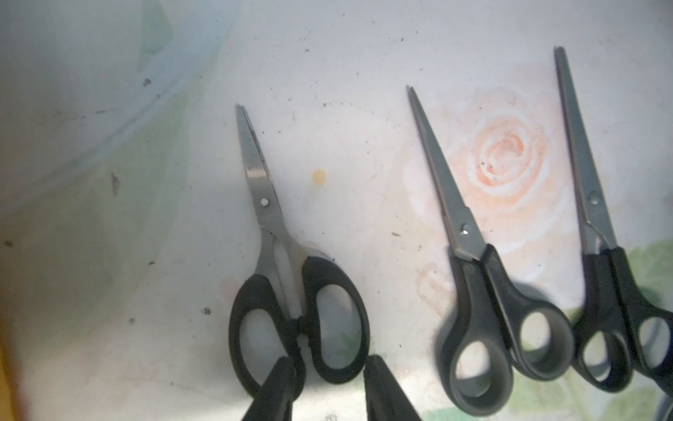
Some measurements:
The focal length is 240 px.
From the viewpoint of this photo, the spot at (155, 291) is 10 cm away.
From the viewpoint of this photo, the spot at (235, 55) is 10 cm away.
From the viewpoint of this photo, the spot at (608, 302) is 11 cm away.
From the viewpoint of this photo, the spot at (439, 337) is 11 cm away.
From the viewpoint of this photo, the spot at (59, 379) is 9 cm away.
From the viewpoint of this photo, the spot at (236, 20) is 10 cm away.
